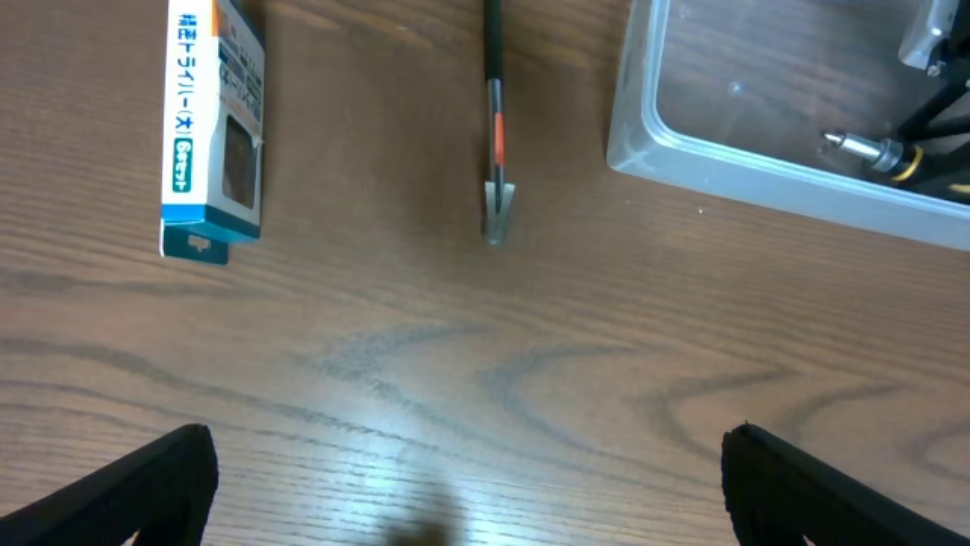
teleop check: sideways distance from claw to the blue-and-white box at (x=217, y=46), in centimeters? Answer: left: 13.8
Along the approach direction, how far must the gripper still advance to reach the blue-and-white box, in centimeters? Digits only. Answer: 20.3
which way in the cam pic up or down so the jaws face the blue-and-white box Answer: up
